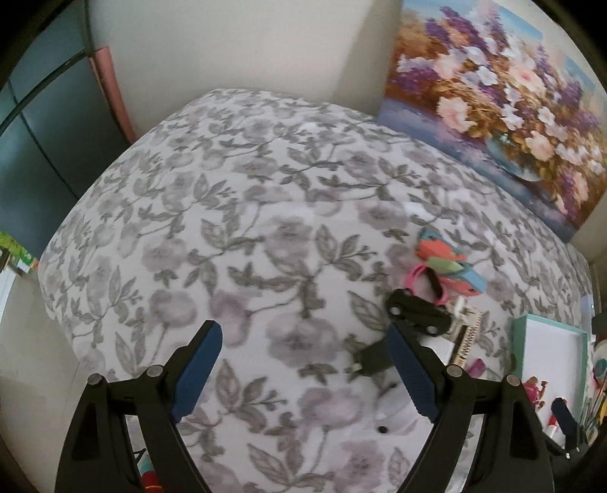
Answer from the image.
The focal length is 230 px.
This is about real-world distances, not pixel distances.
point column 331, row 382 to point column 364, row 445 dist - 8.1 cm.
d(point column 286, row 313, point column 326, row 414) - 11.5 cm.
point column 418, row 138 range from camera - 39.8 cm.
point column 286, row 313 depth - 24.1 cm.
point column 331, row 382 depth (from camera) - 20.8 cm.
point column 364, row 445 distance to camera - 17.5 cm.
point column 112, row 289 distance from viewpoint - 24.5 cm.
point column 326, row 414 distance from lens - 19.3 cm.
